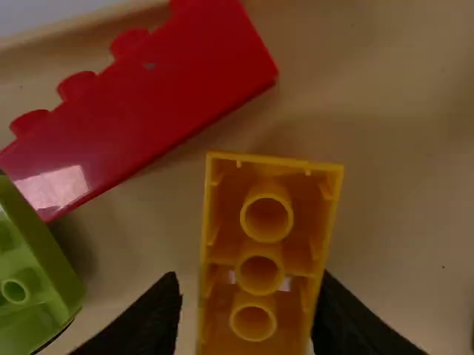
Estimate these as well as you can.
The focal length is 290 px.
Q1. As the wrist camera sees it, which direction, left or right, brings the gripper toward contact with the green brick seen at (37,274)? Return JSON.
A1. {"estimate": "left"}

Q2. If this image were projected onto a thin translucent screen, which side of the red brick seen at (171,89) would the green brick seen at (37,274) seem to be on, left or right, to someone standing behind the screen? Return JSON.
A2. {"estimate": "right"}

